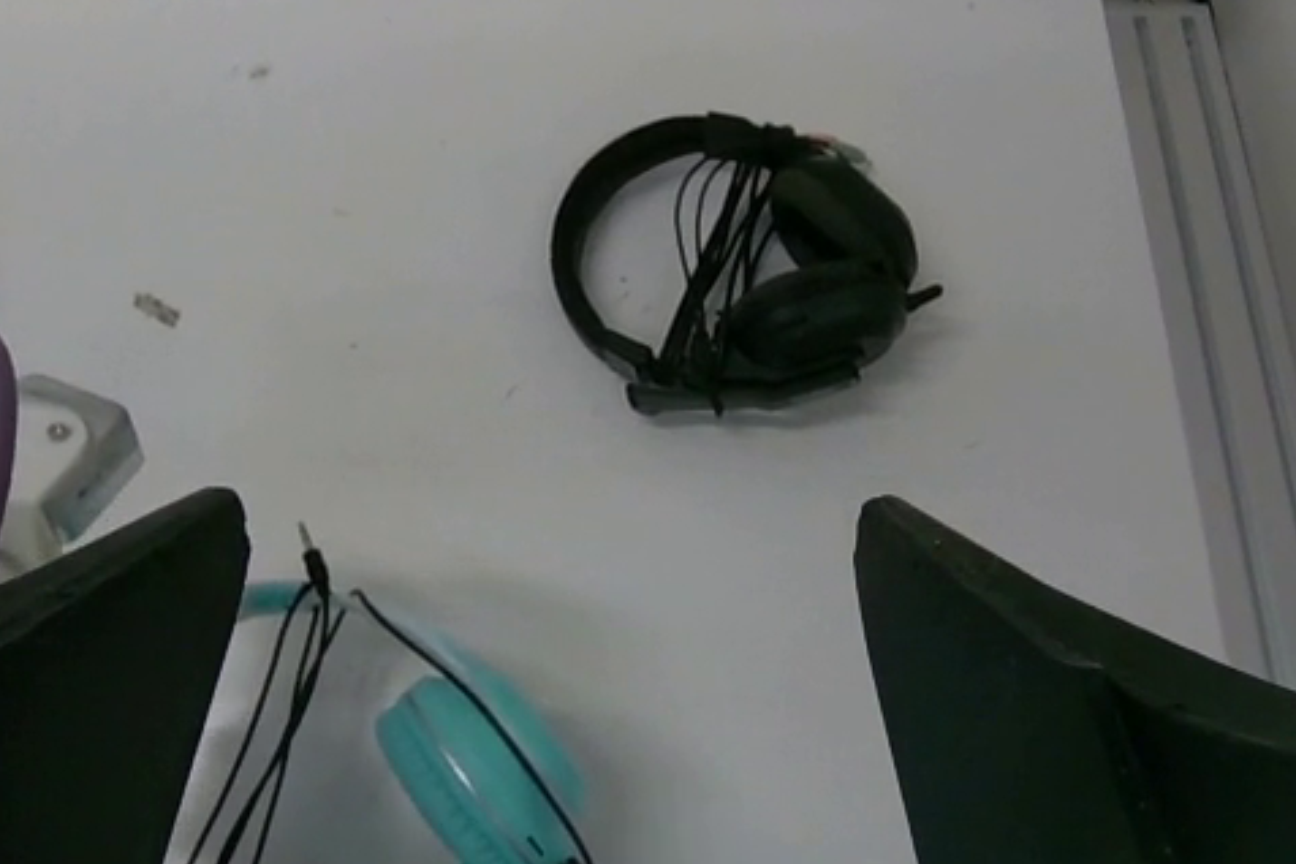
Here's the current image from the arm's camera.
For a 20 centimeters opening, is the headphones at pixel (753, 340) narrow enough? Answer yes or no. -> Yes
